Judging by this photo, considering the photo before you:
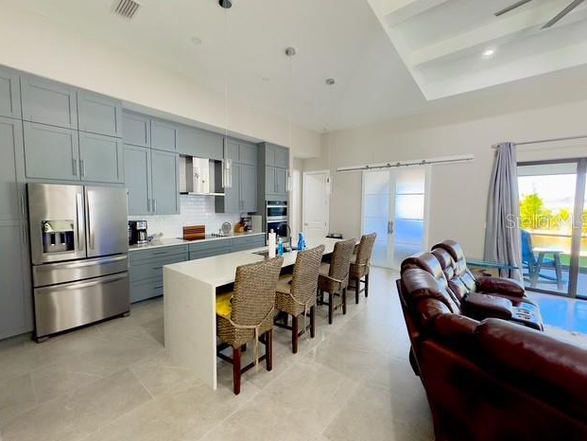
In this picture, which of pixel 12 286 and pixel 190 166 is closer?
pixel 12 286

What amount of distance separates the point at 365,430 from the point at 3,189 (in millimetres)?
3715

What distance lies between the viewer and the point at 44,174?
102 inches

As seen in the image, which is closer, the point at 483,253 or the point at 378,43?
the point at 378,43

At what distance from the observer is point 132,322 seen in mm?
3030

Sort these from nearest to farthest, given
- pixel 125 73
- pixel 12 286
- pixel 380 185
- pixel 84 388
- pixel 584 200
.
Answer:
pixel 84 388 < pixel 12 286 < pixel 125 73 < pixel 584 200 < pixel 380 185

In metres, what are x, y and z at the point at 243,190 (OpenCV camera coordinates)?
(-0.99, -0.59, 4.97)

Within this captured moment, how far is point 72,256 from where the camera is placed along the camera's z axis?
2697 millimetres

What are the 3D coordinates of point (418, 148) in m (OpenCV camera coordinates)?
(2.45, -1.42, 4.95)

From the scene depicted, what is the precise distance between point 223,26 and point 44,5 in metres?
1.64

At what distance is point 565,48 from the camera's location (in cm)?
336

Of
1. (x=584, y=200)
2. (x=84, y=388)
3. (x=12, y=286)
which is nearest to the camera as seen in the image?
(x=84, y=388)

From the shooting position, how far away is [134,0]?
93.3 inches

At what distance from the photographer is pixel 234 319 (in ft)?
6.05

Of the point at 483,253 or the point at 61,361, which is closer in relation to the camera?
the point at 61,361

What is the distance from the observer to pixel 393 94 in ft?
14.0

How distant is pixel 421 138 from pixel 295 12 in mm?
3414

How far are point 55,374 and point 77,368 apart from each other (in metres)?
0.15

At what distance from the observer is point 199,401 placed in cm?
185

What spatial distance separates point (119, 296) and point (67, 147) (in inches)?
70.6

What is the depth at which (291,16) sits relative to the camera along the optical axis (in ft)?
8.71

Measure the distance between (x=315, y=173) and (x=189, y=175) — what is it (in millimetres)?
3278

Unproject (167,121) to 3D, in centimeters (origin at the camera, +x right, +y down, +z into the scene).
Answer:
(-191, -150, 382)
